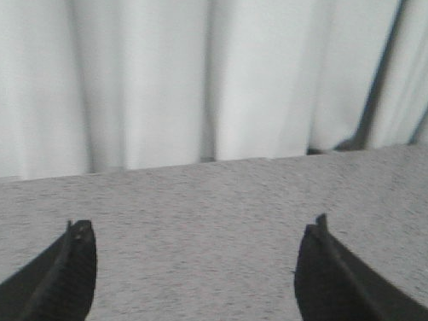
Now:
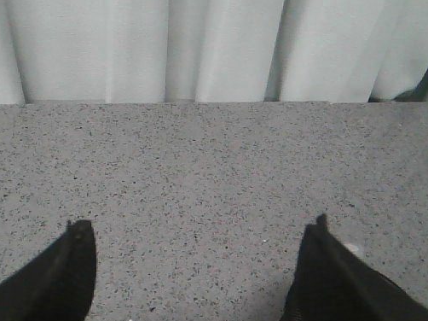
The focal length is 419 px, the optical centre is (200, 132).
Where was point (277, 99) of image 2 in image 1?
[213, 160]
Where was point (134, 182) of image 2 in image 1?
hidden
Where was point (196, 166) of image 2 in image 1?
[121, 244]
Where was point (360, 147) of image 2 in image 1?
[300, 204]
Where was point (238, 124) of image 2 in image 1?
[170, 190]
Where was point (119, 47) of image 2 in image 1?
[28, 119]
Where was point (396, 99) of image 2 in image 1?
[335, 149]
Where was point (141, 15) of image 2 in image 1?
[48, 85]
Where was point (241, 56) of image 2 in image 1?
[167, 119]
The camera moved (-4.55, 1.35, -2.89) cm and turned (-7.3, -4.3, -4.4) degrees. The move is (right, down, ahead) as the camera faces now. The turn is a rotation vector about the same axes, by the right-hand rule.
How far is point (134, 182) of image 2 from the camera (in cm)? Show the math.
Same point in image 1: hidden, so can't triangulate
Depth by eye ≈ 41.6 cm
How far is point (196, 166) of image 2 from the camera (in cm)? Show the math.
Same point in image 1: (121, 244)
Lens distortion: small
Without the rotation = (121, 244) rotated by (7.3, 4.3, 4.4) degrees = (149, 183)
Shift in x = 149 - 196 = -47 px
Pixels from centre = 149 - 200 = -51 px
Depth = (focal length × move right - pixels from centre × move ahead) / shift = (419 × (-4.55) - (-51) × (-2.89)) / (-47) = (-1906.45 - 147.39) / (-47) = -2053.84 / (-47) = 43.7 cm
